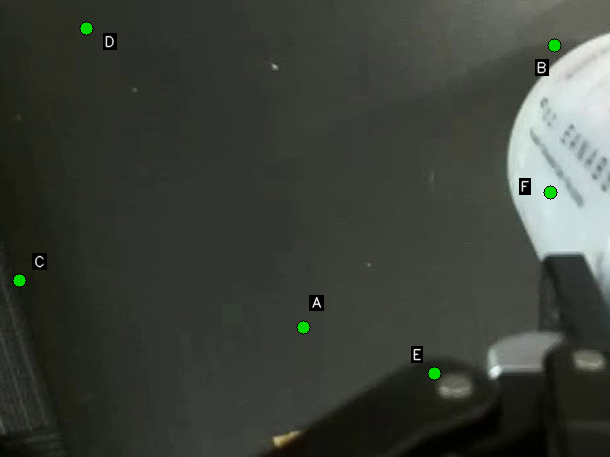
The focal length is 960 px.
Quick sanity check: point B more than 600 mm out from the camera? no
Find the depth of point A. 305 mm
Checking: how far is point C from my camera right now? 299 mm
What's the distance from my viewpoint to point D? 273 mm
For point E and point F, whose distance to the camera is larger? point F
